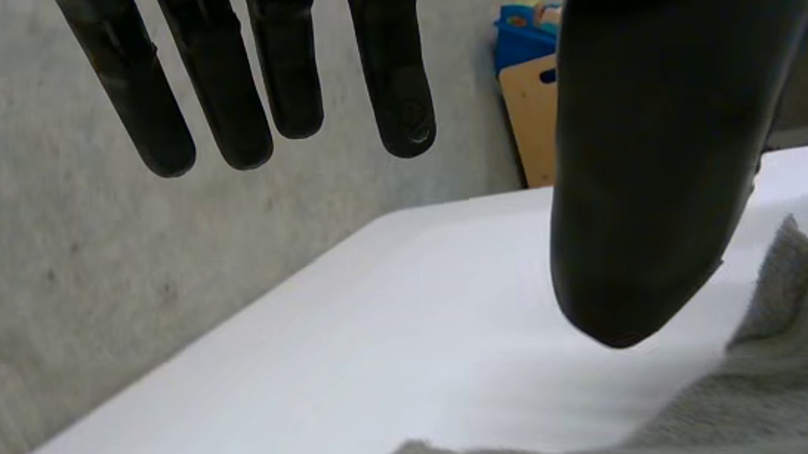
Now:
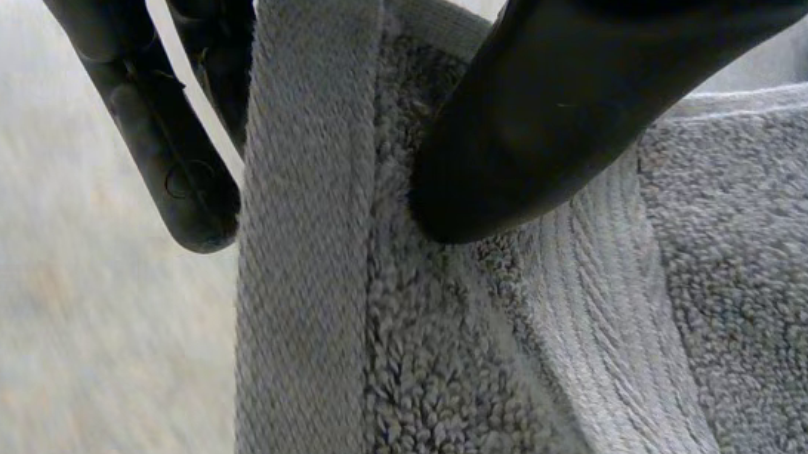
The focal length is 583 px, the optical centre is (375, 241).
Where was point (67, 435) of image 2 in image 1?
out of view
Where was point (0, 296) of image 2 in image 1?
out of view
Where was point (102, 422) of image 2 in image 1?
out of view
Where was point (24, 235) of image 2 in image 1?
out of view
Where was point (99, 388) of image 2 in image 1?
out of view
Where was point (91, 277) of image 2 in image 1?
out of view
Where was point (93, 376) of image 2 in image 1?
out of view
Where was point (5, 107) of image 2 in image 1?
out of view
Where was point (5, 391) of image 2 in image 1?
out of view
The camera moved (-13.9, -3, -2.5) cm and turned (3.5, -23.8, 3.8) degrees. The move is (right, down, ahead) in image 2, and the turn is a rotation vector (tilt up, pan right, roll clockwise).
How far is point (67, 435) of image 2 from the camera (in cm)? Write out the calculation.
In image 1: out of view, so can't triangulate
Depth ≈ 52.8 cm
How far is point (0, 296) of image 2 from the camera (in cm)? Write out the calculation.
In image 1: out of view, so can't triangulate
Depth ≈ 52.3 cm
